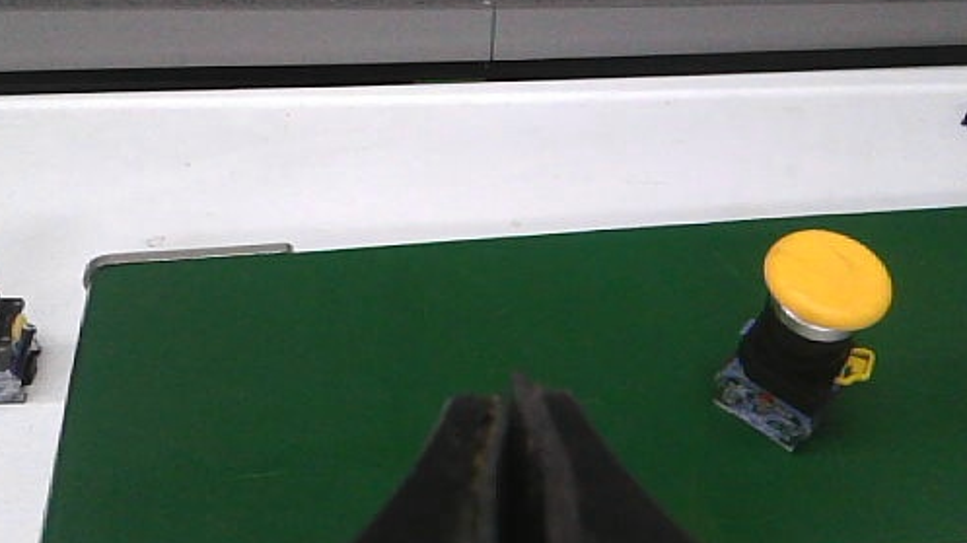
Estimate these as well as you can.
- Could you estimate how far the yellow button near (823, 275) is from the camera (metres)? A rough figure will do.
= 0.29
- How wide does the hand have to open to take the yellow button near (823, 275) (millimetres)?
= 37
